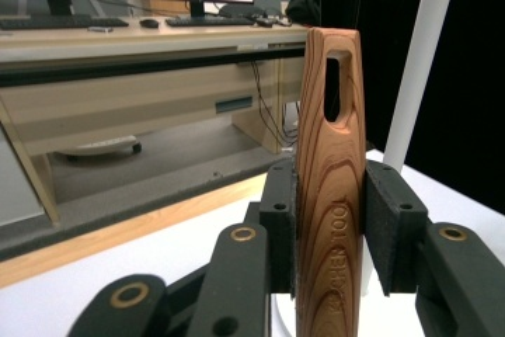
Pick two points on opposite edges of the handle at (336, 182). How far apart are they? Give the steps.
Physical size ≈ 2.0 cm
Edge pixels: (298, 182), (362, 182)
Size in pixels = 362 − 298 = 64 px
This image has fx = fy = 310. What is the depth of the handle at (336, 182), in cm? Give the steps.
Distance = focal length × physical size ÷ size in pixels = 310 × 2.0 ÷ 64 = 9.7 cm
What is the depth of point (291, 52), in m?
1.30
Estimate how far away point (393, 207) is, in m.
0.08
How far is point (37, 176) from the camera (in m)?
1.23
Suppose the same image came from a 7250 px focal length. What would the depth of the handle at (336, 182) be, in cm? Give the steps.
Distance = focal length × physical size ÷ size in pixels = 7250 × 2.0 ÷ 64 = 226.6 cm
